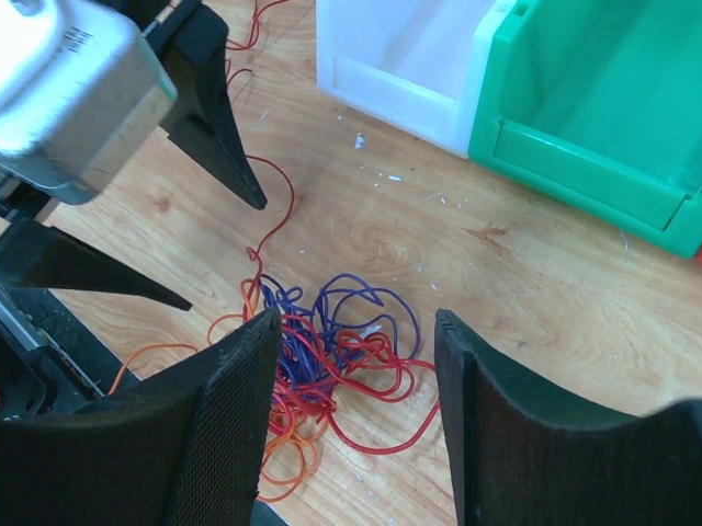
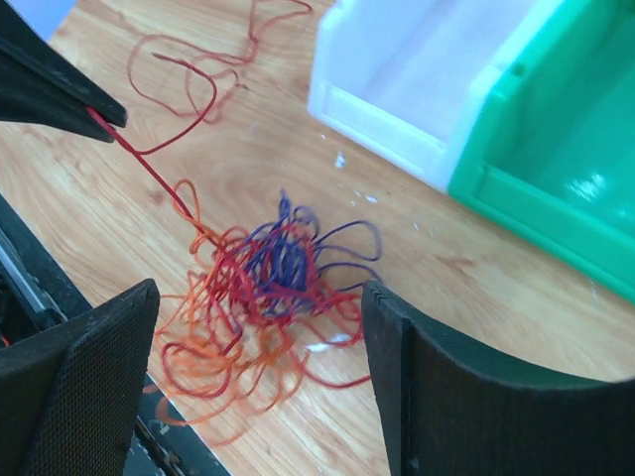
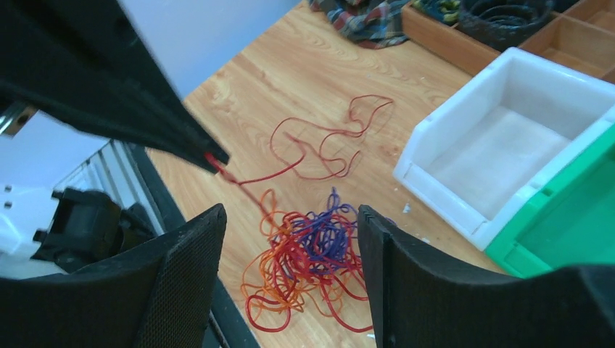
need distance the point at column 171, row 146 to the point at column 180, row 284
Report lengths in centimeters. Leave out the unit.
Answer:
7.4
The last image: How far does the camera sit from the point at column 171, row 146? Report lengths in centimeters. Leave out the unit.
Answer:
14.5
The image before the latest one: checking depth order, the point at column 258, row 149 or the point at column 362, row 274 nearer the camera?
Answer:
point at column 362, row 274
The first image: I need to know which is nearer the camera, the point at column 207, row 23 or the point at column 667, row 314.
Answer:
point at column 207, row 23
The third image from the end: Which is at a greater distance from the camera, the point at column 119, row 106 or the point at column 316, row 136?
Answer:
point at column 316, row 136
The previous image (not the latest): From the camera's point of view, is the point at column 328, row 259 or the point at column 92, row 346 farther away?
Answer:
point at column 328, row 259
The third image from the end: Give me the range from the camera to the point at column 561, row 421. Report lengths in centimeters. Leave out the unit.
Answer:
6.2
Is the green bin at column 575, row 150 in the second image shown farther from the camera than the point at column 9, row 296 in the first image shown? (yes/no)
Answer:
no
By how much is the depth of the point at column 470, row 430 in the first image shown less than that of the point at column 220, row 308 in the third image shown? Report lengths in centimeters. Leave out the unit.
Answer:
28.6
